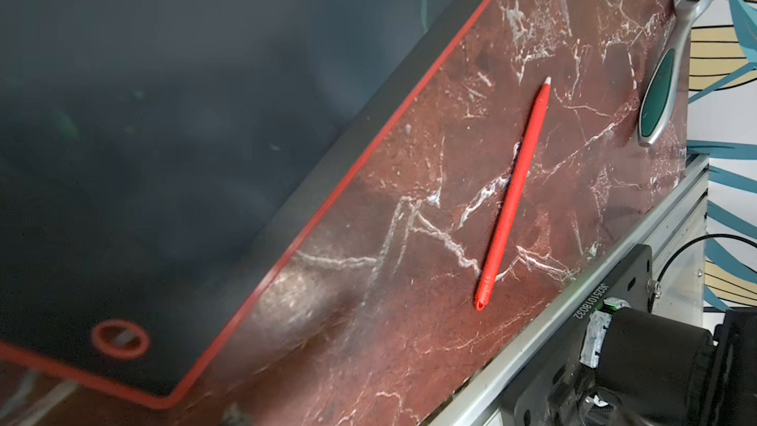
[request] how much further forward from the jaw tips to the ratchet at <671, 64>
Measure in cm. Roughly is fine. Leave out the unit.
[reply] 23
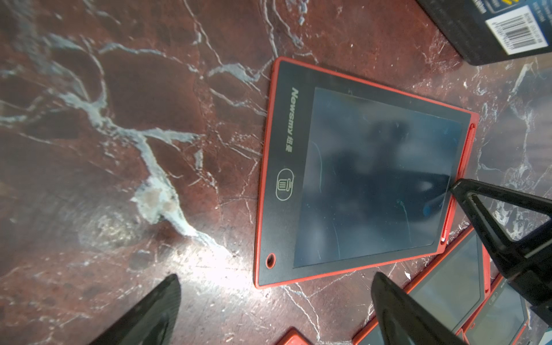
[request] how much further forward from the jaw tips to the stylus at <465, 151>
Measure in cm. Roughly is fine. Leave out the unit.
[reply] 12
